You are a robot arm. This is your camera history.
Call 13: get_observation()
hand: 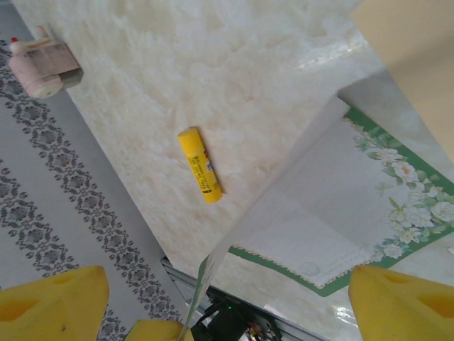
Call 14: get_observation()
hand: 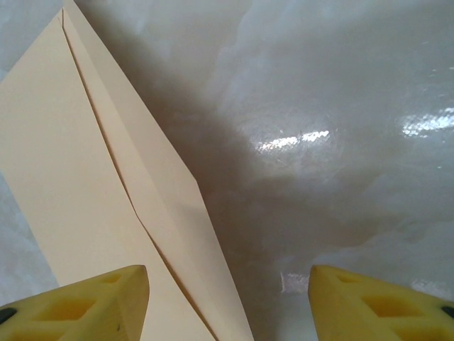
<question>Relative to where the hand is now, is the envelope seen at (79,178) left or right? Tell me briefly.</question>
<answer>I'm going with left.</answer>
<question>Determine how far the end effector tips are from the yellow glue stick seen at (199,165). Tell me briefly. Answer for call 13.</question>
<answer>Approximately 25cm.</answer>
